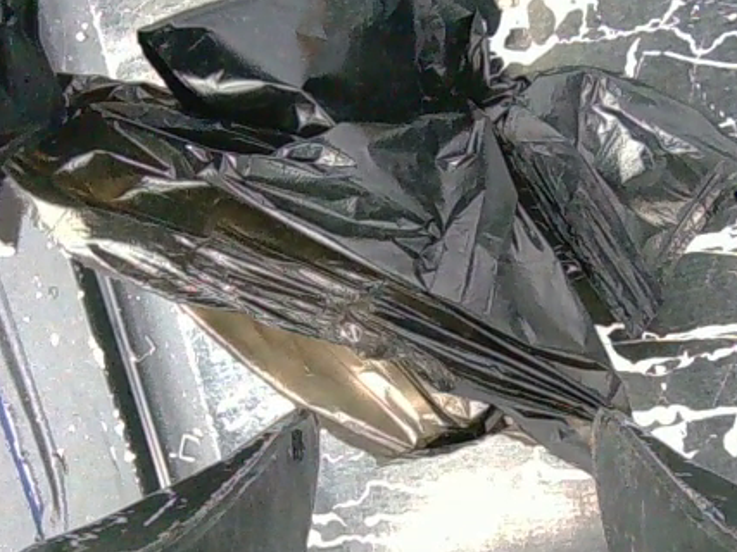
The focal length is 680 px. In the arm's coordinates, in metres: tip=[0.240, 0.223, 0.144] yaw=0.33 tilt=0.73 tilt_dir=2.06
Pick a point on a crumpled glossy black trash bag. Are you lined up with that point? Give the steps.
Crumpled glossy black trash bag: at (408, 197)
Going straight down, the gripper lands at: (475, 396)
Gap right in the picture ~ -0.018 m
Gap up in the picture ~ 0.052 m
Picture right, in the arm's axes = (cos(yaw), sin(yaw)) = (cos(0.33), sin(0.33)) = (0.946, 0.324)
Picture up, in the arm's axes = (-sin(yaw), cos(yaw)) = (-0.324, 0.946)
Move = gap right * picture right + gap up * picture up = -0.018 * (0.946, 0.324) + 0.052 * (-0.324, 0.946) = (-0.034, 0.043) m
Goal = tip + move = (0.240, 0.223) + (-0.034, 0.043) = (0.206, 0.266) m
Length of the move = sqrt((-0.034)**2 + 0.043**2) = 0.055 m
Lined up (within 0.02 m)? 0.055 >= 0.02, so no
